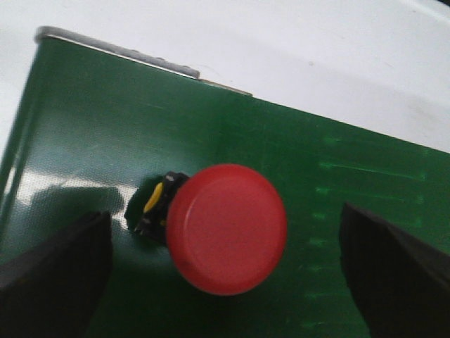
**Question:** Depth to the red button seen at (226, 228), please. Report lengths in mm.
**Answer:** 108 mm

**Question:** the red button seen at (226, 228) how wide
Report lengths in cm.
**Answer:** 4.0 cm

